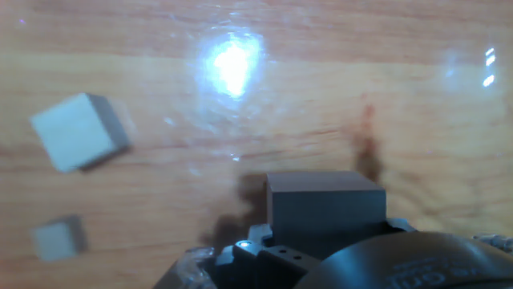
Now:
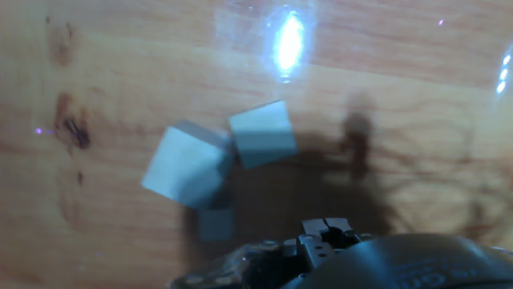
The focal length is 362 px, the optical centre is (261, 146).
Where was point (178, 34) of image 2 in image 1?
out of view
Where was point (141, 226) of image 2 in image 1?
out of view
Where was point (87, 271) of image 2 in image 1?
out of view
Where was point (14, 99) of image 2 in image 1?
out of view
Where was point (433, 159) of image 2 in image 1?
[279, 137]
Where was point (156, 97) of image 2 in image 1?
out of view
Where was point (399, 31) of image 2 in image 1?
[217, 13]
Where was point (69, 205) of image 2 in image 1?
out of view
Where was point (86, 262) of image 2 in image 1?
out of view
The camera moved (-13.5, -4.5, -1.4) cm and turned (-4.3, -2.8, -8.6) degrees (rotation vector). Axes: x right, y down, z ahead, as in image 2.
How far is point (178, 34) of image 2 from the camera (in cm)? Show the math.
Match in image 1: out of view, so can't triangulate
Estimated depth ≈ 34.6 cm
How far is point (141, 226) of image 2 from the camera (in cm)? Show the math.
Match in image 1: out of view, so can't triangulate
Estimated depth ≈ 37.8 cm
